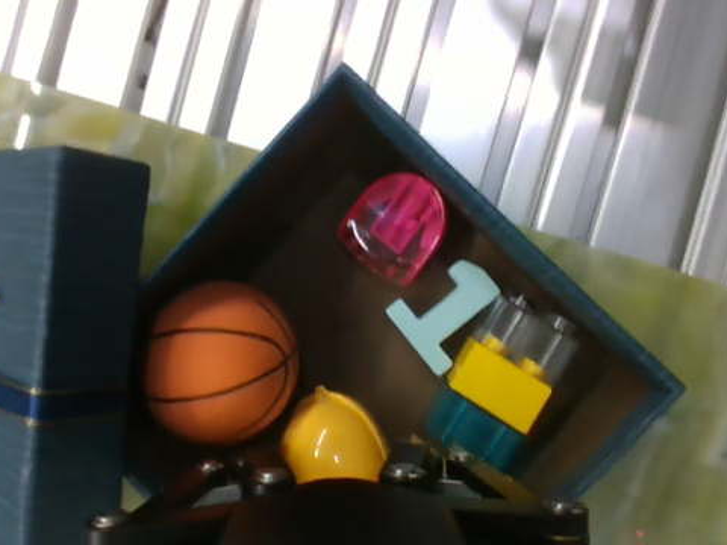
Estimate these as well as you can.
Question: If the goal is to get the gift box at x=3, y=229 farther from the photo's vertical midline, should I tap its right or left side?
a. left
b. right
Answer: b. right

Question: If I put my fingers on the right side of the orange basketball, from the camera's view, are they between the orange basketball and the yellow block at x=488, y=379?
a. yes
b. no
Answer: a. yes

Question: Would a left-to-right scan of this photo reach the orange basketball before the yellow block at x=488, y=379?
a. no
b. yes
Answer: b. yes

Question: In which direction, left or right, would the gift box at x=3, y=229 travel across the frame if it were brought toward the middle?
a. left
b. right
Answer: b. right

